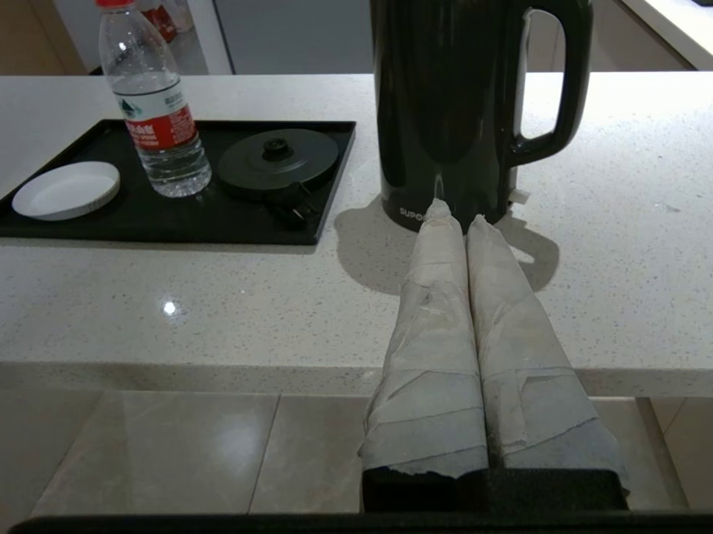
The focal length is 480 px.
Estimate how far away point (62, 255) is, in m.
0.457
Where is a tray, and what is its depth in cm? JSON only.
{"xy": [207, 217], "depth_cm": 49.3}
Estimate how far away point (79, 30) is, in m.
2.783
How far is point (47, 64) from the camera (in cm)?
233.6
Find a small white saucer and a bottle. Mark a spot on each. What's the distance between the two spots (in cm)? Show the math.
Small white saucer: at (75, 188), depth ≈ 52.8 cm
Bottle: at (138, 64), depth ≈ 43.2 cm
Gap across the image ≈ 16.3 cm
Depth gap = 52.8 − 43.2 = 9.6 cm
Distance = √(gap across the image² + depth gap²) = √(16.3² + 9.6²) = 18.9 cm
